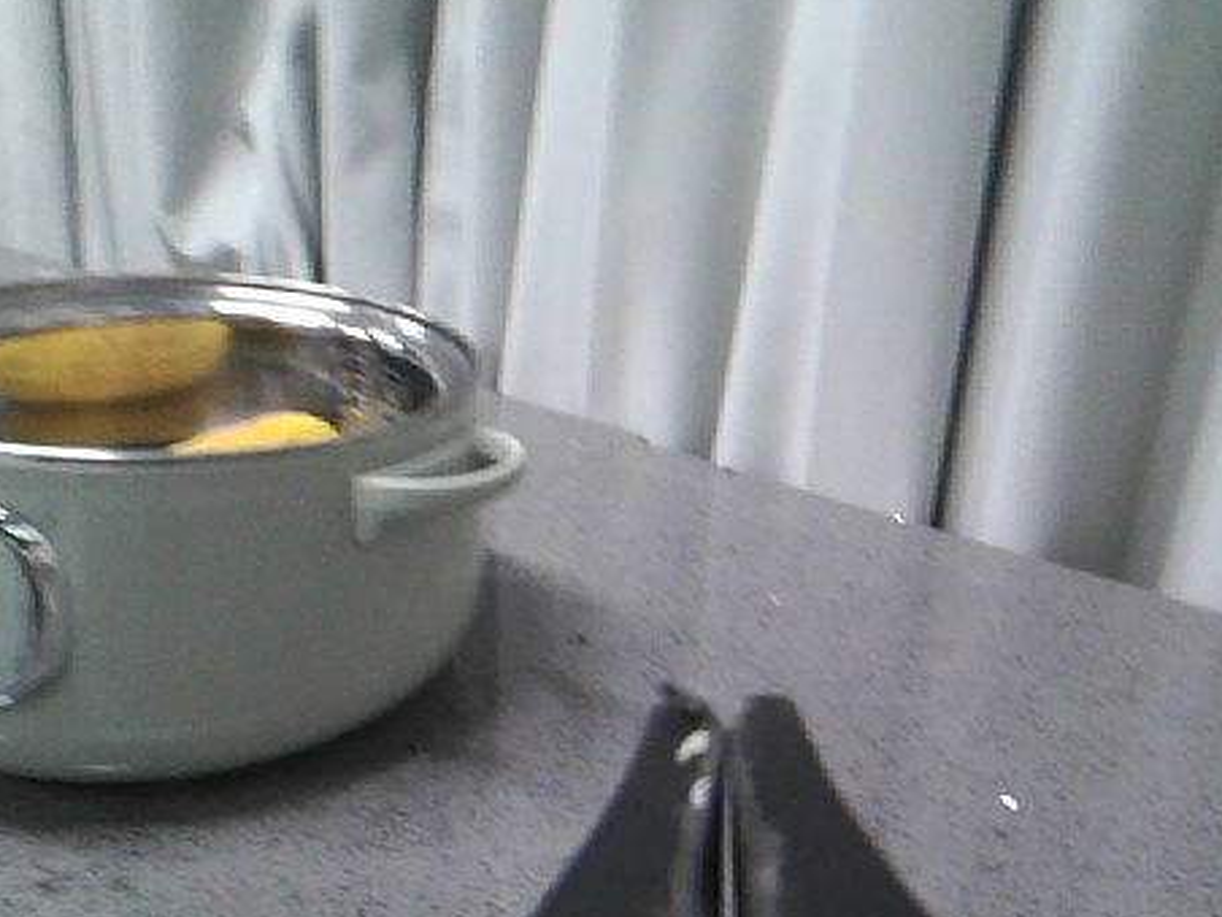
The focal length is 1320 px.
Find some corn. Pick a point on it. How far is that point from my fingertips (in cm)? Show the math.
Where the fingertips would meet: pixel (729, 788), depth ≈ 11.7 cm
Corn: pixel (144, 355), depth ≈ 60.4 cm
Ahead = object depth - fingertip depth = 60.4 - 11.7 = 48.7 cm
Right of the fingertips ≈ -26.2 cm
Down from the fingertips ≈ -6.5 cm
Total distance = √(ahead² + right² + down²) = √(48.7² + (-26.2)² + (-6.5)²) = 55.7 cm
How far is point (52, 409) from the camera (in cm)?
58.1
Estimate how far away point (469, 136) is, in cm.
89.4
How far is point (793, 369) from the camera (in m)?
0.81
